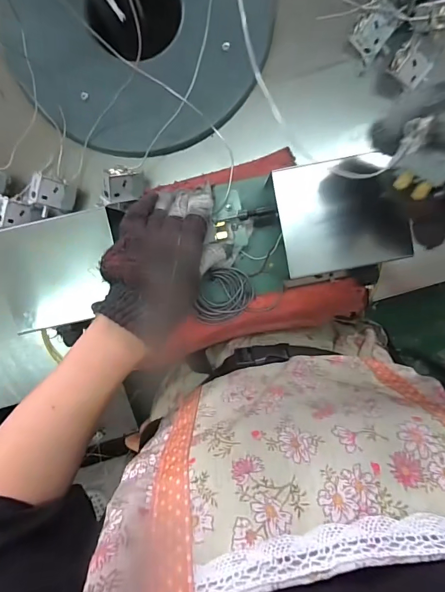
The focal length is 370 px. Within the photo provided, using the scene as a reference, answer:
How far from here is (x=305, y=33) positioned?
17.46 inches

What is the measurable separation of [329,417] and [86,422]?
0.676ft

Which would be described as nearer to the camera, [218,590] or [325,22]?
[218,590]

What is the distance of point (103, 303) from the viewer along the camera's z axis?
0.33m

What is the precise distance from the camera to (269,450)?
0.23 meters

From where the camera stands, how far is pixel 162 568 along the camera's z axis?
0.612 feet

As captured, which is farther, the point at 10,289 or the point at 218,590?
the point at 10,289

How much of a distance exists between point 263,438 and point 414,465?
0.09 meters

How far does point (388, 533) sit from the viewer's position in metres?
0.19

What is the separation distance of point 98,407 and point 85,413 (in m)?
0.01

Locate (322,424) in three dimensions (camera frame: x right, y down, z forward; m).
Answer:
(0.065, 0.084, 0.245)

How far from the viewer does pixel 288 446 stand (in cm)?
23.6

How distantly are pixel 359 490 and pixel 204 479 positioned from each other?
0.09 meters

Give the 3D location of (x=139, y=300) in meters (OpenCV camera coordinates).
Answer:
(-0.074, 0.004, 0.336)

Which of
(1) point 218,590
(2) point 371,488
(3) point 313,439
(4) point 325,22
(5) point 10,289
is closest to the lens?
(1) point 218,590

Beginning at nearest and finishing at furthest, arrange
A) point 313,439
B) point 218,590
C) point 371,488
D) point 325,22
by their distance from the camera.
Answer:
point 218,590 → point 371,488 → point 313,439 → point 325,22

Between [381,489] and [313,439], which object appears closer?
[381,489]

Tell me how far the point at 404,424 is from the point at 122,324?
22.9 cm

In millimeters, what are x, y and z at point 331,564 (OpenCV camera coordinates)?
(53, 130, 181)

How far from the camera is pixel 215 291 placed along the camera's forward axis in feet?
1.50

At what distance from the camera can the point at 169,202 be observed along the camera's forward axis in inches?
15.48

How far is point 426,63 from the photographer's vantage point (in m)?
0.40

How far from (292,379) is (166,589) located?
170 mm
